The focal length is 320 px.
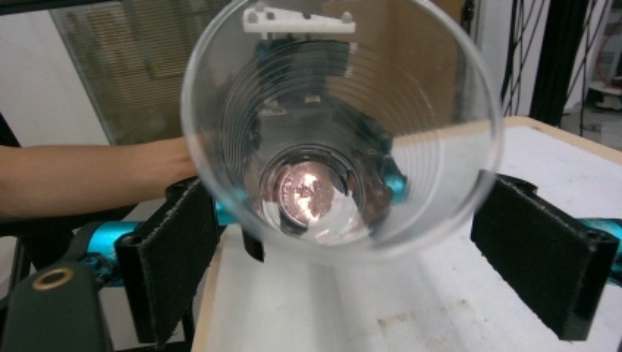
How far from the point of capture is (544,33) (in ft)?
3.722

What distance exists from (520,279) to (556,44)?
142.5 cm

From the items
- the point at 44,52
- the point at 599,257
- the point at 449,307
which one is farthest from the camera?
the point at 44,52

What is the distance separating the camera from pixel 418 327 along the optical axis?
0.242m

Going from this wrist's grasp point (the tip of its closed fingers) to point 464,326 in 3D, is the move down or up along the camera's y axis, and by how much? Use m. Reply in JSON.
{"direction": "down", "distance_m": 0.107}

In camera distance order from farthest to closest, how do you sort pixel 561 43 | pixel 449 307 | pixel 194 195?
pixel 561 43, pixel 449 307, pixel 194 195

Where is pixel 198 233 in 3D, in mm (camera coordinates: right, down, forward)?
(-30, 16, 85)

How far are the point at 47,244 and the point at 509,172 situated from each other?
0.652 meters

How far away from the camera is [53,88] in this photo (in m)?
2.066

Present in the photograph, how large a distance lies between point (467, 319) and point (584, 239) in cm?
21.4

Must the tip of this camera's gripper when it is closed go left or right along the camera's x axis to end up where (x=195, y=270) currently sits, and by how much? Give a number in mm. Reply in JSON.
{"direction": "left", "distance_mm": 39}

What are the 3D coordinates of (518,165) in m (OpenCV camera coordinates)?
(0.285, -0.014, 0.434)

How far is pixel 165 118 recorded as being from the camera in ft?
7.541

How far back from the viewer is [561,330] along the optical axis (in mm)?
69

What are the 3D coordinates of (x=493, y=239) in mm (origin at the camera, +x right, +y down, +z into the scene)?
(53, 19, 92)

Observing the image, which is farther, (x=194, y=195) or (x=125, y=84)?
(x=125, y=84)

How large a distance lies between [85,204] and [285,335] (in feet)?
0.905

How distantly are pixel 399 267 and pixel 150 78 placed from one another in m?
2.324

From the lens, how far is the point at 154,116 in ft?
7.465

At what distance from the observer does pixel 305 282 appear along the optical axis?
11.80 inches

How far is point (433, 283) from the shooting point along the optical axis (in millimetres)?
277

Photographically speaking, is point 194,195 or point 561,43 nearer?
point 194,195

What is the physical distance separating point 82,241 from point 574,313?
110 millimetres

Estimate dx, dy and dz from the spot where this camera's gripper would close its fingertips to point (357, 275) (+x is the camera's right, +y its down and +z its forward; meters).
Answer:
(0.035, 0.087, 0.186)

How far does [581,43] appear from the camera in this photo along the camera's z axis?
114.2 centimetres

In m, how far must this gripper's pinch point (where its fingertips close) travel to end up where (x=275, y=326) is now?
0.194
